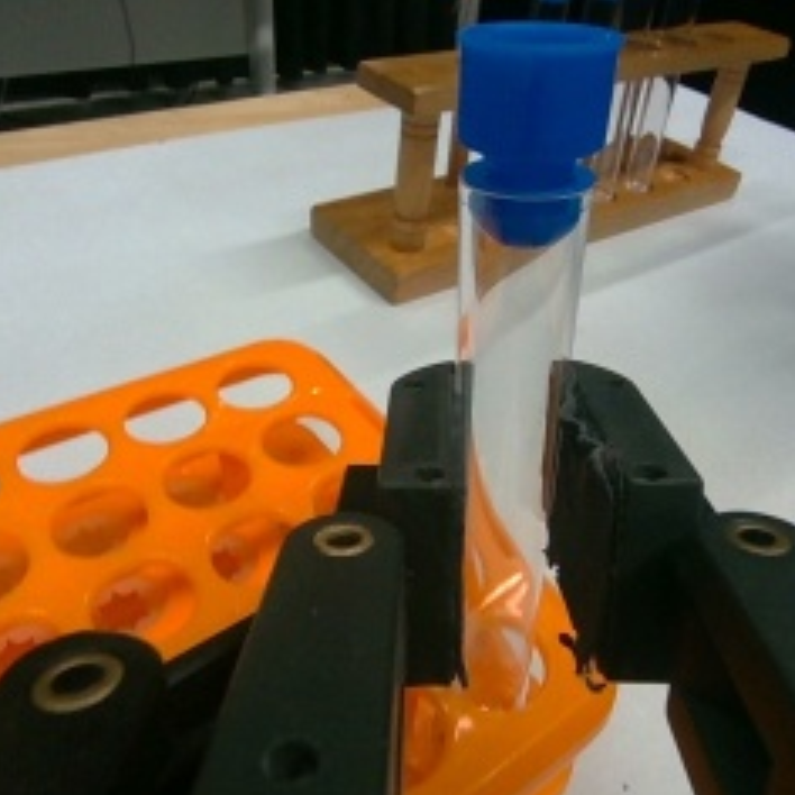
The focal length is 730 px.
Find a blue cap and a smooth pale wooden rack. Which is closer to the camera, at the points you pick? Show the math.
Blue cap: pixel (533, 65), depth ≈ 5.7 cm
Smooth pale wooden rack: pixel (385, 227), depth ≈ 31.8 cm
Depths: 5.7 < 31.8
Closer to the camera: blue cap
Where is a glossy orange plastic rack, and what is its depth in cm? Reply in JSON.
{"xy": [99, 513], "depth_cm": 14.7}
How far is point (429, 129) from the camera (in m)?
0.27
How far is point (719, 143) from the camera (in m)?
0.41
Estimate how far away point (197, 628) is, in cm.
12.0
